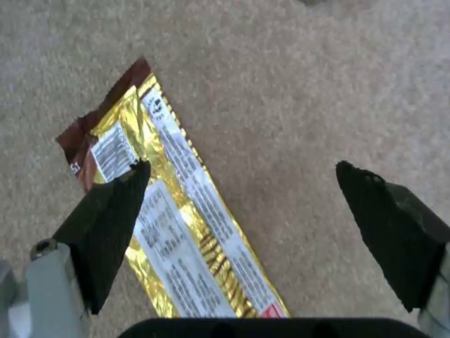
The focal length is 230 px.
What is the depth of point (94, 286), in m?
0.077
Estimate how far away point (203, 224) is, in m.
0.169
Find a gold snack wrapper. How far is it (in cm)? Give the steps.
Position in the image: (194, 177)
Endpoints: (197, 208), (219, 195)
Apparent span = √((219 - 197)² + (208 - 195)²) = 26 px
Actual span ≈ 1.8 cm
Distance = focal length × actual span / apparent span = 230 × 1.8 / 26 = 15.9 cm
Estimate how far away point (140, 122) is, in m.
0.170
